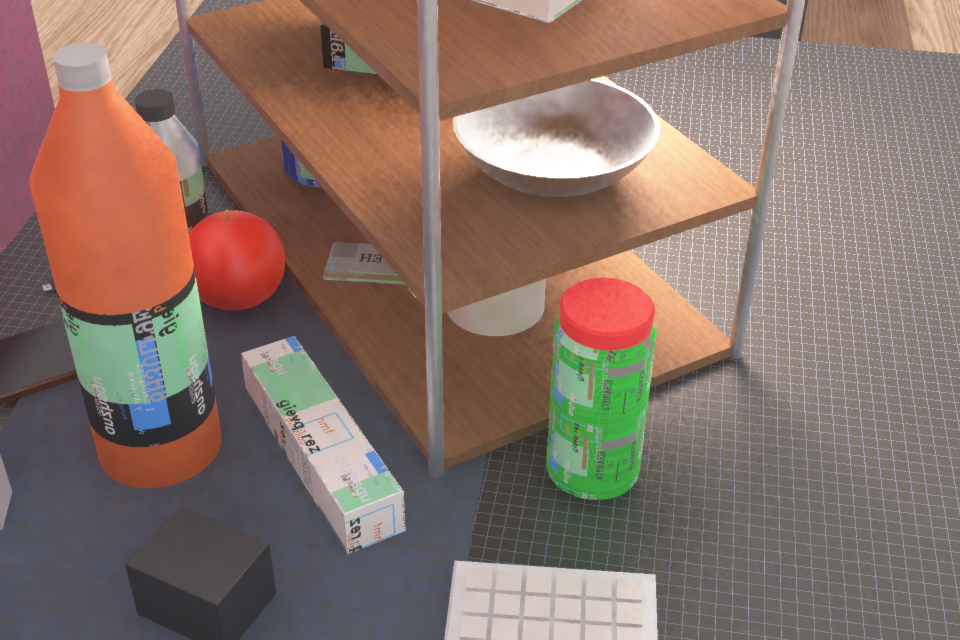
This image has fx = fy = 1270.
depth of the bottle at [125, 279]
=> 777 millimetres
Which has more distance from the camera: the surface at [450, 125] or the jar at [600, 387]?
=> The surface at [450, 125]
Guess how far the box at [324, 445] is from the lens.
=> 866 millimetres
